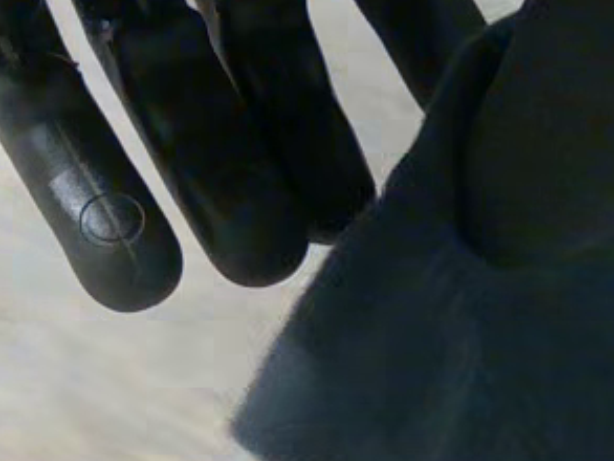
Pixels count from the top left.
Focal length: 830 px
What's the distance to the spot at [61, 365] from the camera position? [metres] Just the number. 0.584
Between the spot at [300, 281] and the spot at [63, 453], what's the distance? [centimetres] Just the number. 20.6
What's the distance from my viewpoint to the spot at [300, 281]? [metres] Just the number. 0.596
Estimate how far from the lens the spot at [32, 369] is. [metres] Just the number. 0.583
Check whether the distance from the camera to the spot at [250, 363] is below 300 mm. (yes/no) no
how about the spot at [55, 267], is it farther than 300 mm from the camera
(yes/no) yes
